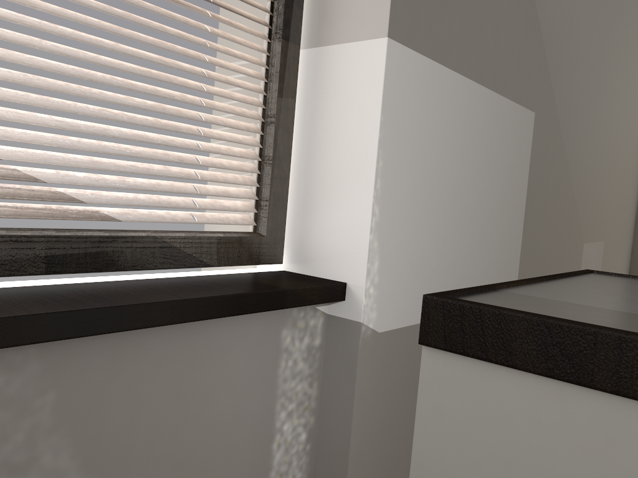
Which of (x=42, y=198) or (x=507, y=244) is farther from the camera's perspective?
(x=507, y=244)

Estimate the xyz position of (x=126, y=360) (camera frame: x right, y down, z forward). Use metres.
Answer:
(-0.36, 0.23, 1.03)

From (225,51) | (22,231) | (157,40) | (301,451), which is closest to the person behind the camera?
(22,231)

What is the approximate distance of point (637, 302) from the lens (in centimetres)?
69

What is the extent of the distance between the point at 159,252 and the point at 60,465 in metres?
0.47

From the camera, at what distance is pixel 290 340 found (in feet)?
4.54

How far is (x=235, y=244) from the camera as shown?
55.7 inches

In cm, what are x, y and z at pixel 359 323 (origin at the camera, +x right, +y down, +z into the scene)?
(10, 22, 142)

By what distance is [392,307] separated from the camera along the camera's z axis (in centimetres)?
153

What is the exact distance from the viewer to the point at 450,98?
5.43 ft

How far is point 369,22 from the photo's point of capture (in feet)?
4.61

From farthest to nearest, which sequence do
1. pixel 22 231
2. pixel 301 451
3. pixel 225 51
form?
pixel 301 451, pixel 225 51, pixel 22 231

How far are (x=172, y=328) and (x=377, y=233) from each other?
0.59 meters

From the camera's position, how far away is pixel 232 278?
1.35 meters

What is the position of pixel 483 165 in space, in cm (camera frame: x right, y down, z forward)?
(56, -25, 189)

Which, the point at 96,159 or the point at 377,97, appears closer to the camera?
the point at 96,159

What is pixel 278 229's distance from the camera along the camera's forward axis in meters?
1.53

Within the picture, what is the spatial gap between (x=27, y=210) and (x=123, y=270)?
8.7 inches

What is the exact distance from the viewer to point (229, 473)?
127cm

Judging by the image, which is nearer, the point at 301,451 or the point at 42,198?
the point at 42,198

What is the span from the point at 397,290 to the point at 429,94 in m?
0.56

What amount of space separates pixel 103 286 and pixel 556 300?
843mm

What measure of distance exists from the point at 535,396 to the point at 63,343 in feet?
2.49
